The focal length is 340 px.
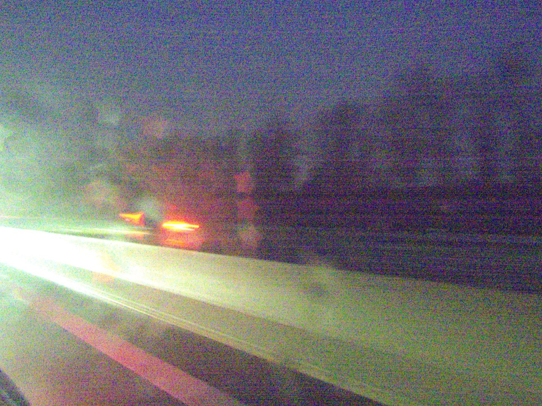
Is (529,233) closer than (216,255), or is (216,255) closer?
(216,255)

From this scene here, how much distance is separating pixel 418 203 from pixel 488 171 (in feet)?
25.6

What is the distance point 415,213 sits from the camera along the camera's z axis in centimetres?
3159

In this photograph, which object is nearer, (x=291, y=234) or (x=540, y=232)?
(x=540, y=232)

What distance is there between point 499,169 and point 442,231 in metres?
9.41

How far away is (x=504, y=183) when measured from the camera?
1259 inches

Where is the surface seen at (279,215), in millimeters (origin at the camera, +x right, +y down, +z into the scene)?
(1108, 1612, 44129)

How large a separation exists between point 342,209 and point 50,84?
1548 inches

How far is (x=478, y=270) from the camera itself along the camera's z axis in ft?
40.4

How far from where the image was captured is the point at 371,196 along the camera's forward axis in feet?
129

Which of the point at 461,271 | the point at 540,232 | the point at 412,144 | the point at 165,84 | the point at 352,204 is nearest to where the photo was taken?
the point at 165,84

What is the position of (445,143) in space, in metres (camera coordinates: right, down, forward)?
(18.58, -6.20, 36.78)

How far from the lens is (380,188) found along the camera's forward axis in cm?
3895

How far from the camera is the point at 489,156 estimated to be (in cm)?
3984

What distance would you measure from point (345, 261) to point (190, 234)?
14172 millimetres

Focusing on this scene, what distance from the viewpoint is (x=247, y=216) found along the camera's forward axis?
158 ft

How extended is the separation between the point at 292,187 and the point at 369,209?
1528 centimetres

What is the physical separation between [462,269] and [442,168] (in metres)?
27.5

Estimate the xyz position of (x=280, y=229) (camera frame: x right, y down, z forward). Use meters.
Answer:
(1.00, 2.86, 37.66)

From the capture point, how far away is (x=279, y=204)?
154ft

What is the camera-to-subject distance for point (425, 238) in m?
27.7

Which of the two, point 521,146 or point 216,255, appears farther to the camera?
point 521,146

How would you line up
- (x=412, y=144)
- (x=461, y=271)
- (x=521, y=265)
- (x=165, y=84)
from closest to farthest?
(x=165, y=84) → (x=461, y=271) → (x=521, y=265) → (x=412, y=144)
